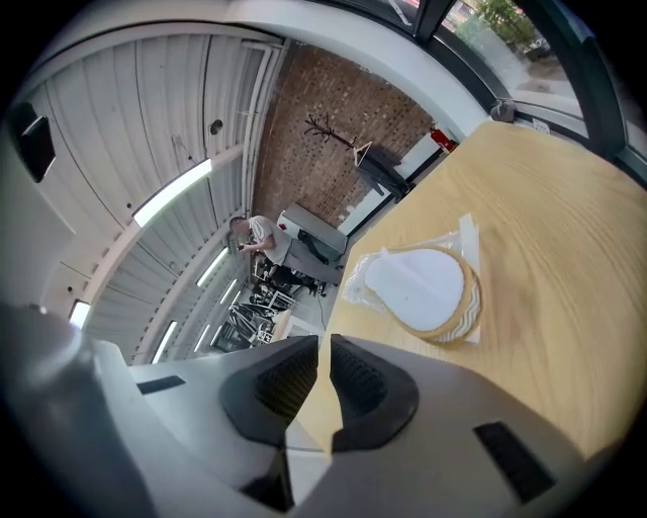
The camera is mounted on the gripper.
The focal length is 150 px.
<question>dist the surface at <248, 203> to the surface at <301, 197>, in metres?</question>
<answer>1.449 m</answer>
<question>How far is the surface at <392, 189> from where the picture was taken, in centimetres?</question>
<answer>207.3 cm</answer>
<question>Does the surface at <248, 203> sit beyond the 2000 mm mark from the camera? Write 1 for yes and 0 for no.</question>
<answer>1</answer>
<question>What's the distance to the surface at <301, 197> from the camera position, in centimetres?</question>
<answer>319.3 cm</answer>
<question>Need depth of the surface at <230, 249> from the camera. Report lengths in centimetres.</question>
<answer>456.6 cm</answer>
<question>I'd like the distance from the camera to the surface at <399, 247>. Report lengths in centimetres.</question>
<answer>32.7 cm</answer>
